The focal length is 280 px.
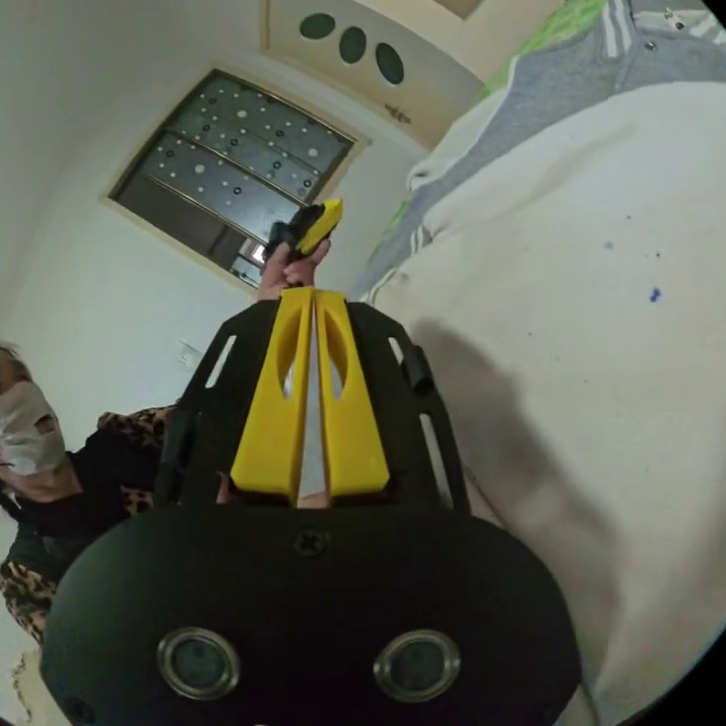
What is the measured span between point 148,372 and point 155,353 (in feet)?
0.529

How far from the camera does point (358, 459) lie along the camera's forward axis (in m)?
0.067

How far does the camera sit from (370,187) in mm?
1837

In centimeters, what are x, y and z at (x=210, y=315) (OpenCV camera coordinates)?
(-105.4, -31.9, 176.0)

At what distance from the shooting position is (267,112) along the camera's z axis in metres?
1.526

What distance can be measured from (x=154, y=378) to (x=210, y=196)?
1426 millimetres

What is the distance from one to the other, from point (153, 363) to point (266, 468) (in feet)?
7.315

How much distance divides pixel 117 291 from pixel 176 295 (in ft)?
1.627

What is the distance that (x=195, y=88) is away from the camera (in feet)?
4.207

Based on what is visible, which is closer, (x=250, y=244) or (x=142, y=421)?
(x=142, y=421)

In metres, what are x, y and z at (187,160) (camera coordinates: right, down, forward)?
(-1.259, -1.480, 1.473)

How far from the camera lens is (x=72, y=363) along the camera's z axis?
148.5 centimetres

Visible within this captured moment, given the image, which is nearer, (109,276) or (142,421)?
(142,421)

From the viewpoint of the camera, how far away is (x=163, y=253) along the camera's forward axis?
1558 mm

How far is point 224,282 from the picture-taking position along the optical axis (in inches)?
68.28

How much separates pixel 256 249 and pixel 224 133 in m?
0.978

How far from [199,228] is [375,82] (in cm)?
164.3

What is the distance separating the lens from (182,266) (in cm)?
162.2

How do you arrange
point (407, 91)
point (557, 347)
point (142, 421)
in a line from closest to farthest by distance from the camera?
point (557, 347), point (142, 421), point (407, 91)

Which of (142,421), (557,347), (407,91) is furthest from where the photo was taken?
(407,91)

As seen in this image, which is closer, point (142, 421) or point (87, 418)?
point (142, 421)

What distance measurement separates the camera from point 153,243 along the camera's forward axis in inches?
59.60

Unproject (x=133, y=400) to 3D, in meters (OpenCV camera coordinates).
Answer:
(-1.744, 0.345, 1.723)
